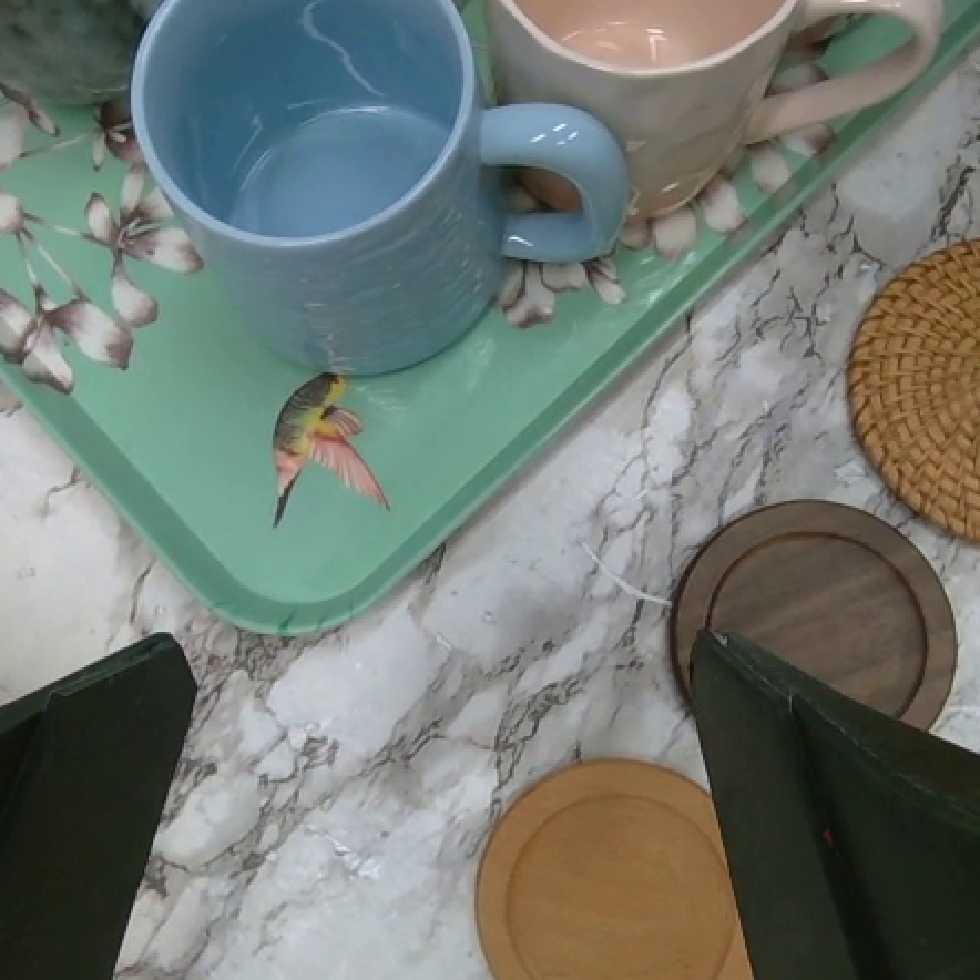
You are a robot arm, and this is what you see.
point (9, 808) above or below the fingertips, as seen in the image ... Below
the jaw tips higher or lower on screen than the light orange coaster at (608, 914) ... Higher
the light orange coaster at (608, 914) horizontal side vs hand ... Right
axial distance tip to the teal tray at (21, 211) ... 219 millimetres
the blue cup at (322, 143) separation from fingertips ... 223 millimetres
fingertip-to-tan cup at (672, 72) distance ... 159 millimetres
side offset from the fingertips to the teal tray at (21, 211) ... Left: 161 millimetres
